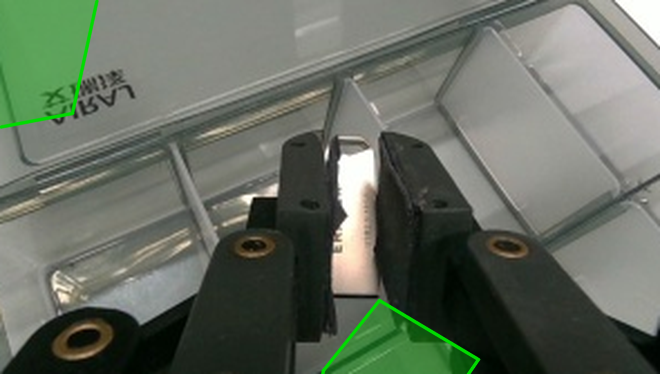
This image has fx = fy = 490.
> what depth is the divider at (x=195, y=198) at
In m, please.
0.109
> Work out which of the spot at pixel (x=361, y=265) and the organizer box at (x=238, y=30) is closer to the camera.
spot at pixel (x=361, y=265)
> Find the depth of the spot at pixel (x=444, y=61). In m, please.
0.161
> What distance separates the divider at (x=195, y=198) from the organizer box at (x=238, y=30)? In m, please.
0.090
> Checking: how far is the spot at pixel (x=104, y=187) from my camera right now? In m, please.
0.126
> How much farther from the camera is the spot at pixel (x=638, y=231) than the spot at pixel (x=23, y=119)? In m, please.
0.025
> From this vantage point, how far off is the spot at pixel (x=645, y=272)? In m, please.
0.163
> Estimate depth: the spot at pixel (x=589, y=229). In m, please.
0.166
